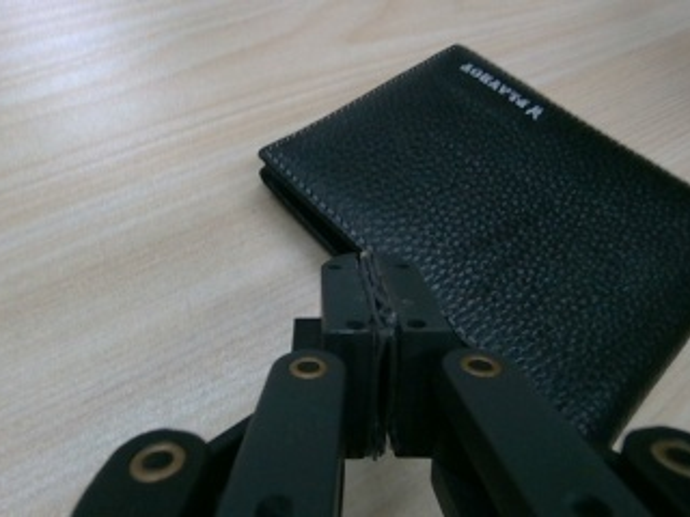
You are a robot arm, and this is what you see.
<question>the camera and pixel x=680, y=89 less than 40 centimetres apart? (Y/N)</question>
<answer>Y</answer>
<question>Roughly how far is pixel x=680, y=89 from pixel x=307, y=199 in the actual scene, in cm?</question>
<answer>approx. 17.1 centimetres</answer>
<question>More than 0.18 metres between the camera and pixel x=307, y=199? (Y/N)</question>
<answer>N</answer>
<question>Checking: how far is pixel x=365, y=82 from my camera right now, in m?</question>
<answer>approx. 0.175 metres</answer>
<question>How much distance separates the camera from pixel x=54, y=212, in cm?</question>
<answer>approx. 13.3 centimetres</answer>
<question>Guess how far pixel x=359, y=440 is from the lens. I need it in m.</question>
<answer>approx. 0.077 metres</answer>
